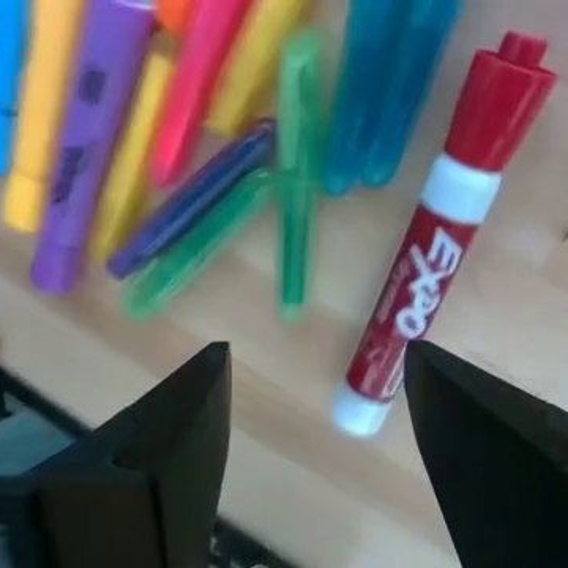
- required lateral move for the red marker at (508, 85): right
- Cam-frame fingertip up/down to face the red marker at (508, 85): up
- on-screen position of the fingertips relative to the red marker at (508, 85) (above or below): below
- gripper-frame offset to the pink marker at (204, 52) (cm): 3.1 left, 6.5 up, 5.7 forward
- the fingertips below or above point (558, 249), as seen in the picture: below
